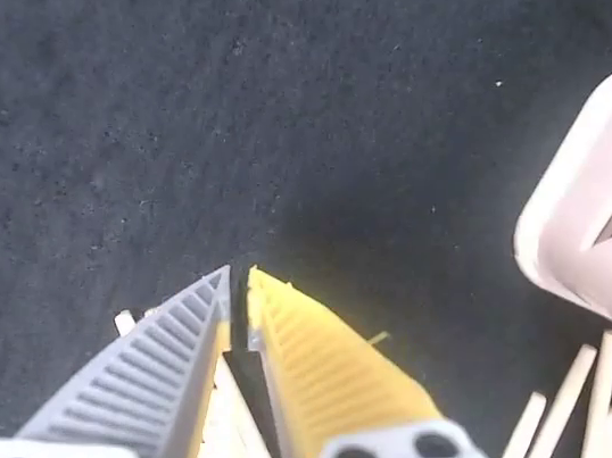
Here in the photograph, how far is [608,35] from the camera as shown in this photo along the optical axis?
0.447 ft

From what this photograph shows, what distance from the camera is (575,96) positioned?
0.140m

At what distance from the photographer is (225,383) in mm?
156

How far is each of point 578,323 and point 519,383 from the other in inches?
1.01

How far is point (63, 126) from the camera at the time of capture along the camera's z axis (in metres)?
0.132

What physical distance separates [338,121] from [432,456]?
0.282ft

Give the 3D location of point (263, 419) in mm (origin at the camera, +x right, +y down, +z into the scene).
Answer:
(-13, 59, 161)

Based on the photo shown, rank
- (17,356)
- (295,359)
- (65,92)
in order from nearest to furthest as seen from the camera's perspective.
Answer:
(295,359)
(65,92)
(17,356)

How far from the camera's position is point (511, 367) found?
0.164 metres

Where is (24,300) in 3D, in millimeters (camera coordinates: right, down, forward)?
(-79, 20, 145)

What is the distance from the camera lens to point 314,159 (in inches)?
5.50

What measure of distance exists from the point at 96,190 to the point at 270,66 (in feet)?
0.187

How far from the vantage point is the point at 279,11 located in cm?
12.8

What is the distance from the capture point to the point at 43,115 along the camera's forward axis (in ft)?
0.428

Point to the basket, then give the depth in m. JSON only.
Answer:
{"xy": [610, 205], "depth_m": 0.125}

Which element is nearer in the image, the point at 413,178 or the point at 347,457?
the point at 347,457

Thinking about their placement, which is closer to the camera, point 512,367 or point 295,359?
point 295,359

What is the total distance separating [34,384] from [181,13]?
4.50 inches
